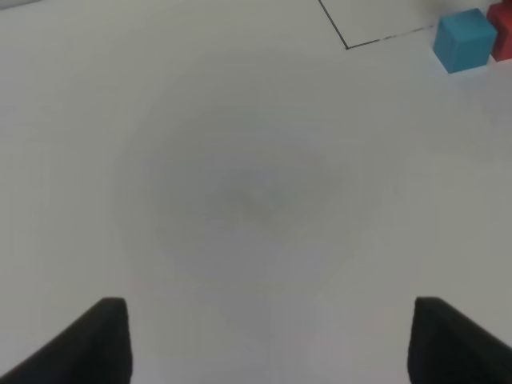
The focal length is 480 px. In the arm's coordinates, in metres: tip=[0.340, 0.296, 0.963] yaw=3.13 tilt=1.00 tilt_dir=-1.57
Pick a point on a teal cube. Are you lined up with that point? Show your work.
Teal cube: at (464, 41)
Going straight down, the gripper lands: below the picture
Offset right in the picture ≈ 0.172 m
Offset up in the picture ≈ 0.301 m
Picture right, in the arm's axes = (cos(yaw), sin(yaw)) = (cos(3.13), sin(3.13)) = (-1.000, 0.012)
Picture up, in the arm's axes = (-sin(yaw), cos(yaw)) = (-0.012, -1.000)
Move = offset right × picture right + offset up × picture up = 0.172 × (-1.000, 0.012) + 0.301 × (-0.012, -1.000) = (-0.176, -0.299) m
Target = tip + move = (0.340, 0.296) + (-0.176, -0.299) = (0.164, -0.003) m
Length of the move = √((-0.176)² + (-0.299)²) = 0.347 m
Lined up (within 0.02 m)? 0.347 ≥ 0.02, so no
